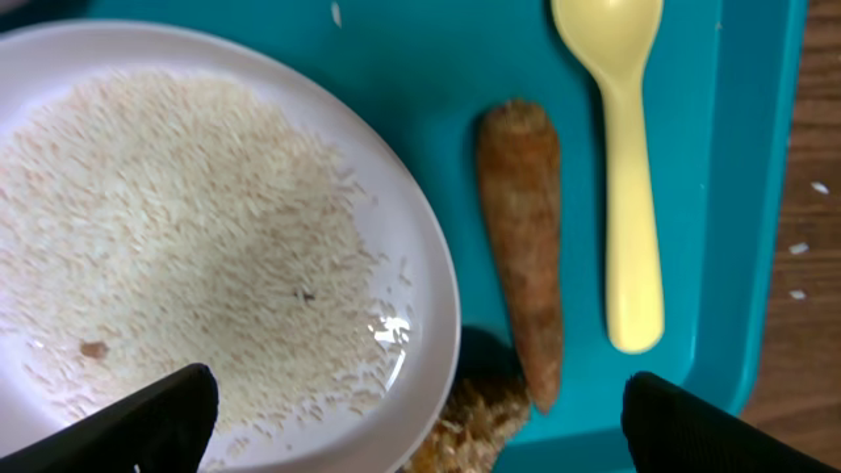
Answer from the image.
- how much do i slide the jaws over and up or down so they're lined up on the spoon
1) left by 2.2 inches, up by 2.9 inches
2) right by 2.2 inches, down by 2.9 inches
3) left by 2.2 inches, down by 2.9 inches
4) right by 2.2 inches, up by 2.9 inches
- 4)
